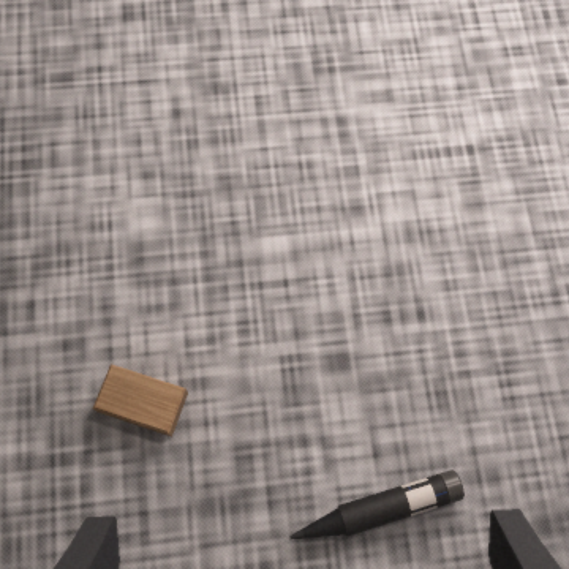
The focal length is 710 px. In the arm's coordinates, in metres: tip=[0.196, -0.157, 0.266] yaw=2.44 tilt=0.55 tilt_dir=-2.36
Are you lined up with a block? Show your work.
Block: pixel (141, 400)
Where the gripper would land: (279, 522)
Gap right in the picture ≈ -0.082 m
Gap up in the picture ≈ 0.069 m
Picture right, in the arm's axes = (cos(yaw), sin(yaw)) = (cos(2.44), sin(2.44)) = (-0.764, 0.645)
Picture up, in the arm's axes = (-sin(yaw), cos(yaw)) = (-0.645, -0.764)
Move = gap right × picture right + gap up × picture up = -0.082 × (-0.764, 0.645) + 0.069 × (-0.645, -0.764) = (0.018, -0.106) m
Target = tip + move = (0.196, -0.157) + (0.018, -0.106) = (0.214, -0.263) m
Distance to move = √(0.018² + (-0.106)²) = 0.108 m
Lined up (within 0.02 m)? 0.108 ≥ 0.02, so no
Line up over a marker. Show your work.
Marker: pixel (388, 506)
Where the gripper would land: (279, 522)
Gap right in the picture ≈ 0.062 m
Gap up in the picture ≈ 0.008 m
Picture right, in the arm's axes = (cos(yaw), sin(yaw)) = (cos(2.44), sin(2.44)) = (-0.764, 0.645)
Picture up, in the arm's axes = (-sin(yaw), cos(yaw)) = (-0.645, -0.764)
Move = gap right × picture right + gap up × picture up = 0.062 × (-0.764, 0.645) + 0.008 × (-0.645, -0.764) = (-0.053, 0.034) m
Target = tip + move = (0.196, -0.157) + (-0.053, 0.034) = (0.143, -0.123) m
Distance to move = √((-0.053)² + 0.034²) = 0.063 m
Already lined up (within 0.02 m)? 0.063 ≥ 0.02, so no
